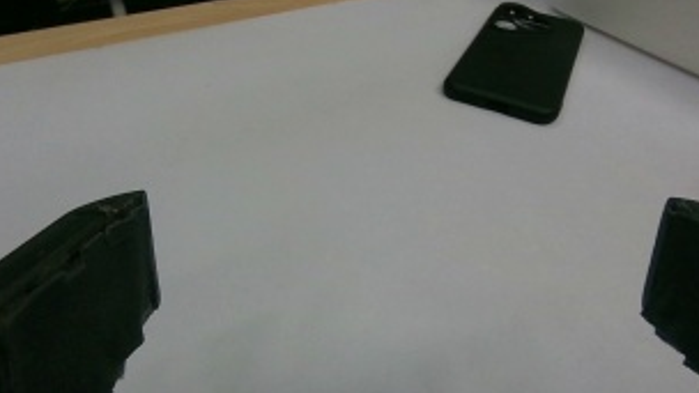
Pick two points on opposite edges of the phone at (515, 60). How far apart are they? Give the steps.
True span ≈ 7.2 cm
Endpoints: (469, 47), (568, 75)
Span in the image = √((568 − 469)² + (75 − 47)²) = 103 px
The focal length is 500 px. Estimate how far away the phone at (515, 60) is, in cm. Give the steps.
Distance = focal length × true span ÷ span in the image = 500 × 7.2 ÷ 103 = 35.0 cm
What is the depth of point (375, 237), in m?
0.235
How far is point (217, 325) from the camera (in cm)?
19.5
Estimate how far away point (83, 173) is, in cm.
25.5
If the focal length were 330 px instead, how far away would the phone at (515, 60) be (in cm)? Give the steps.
Distance = focal length × true span ÷ span in the image = 330 × 7.2 ÷ 103 = 23.1 cm
